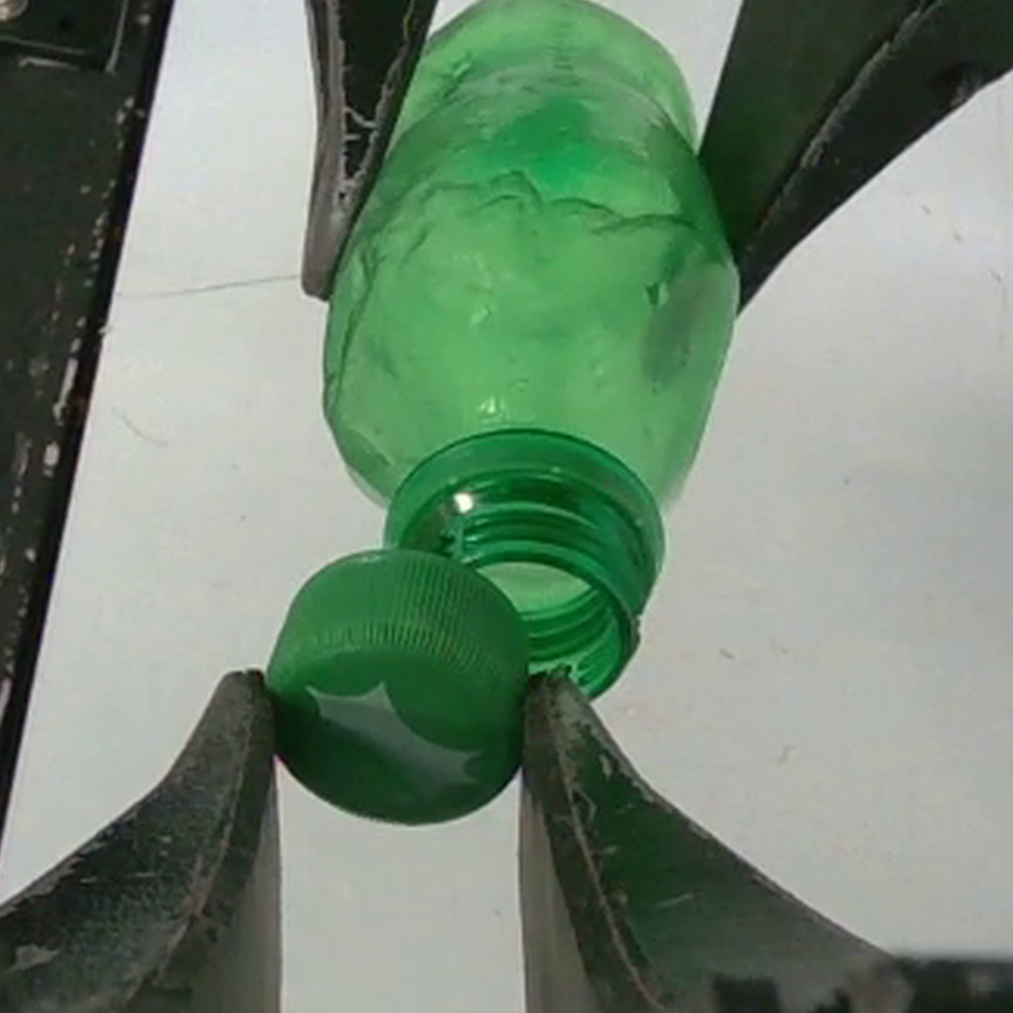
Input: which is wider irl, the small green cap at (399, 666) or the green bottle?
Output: green bottle
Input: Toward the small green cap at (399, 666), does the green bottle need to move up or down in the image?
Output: down
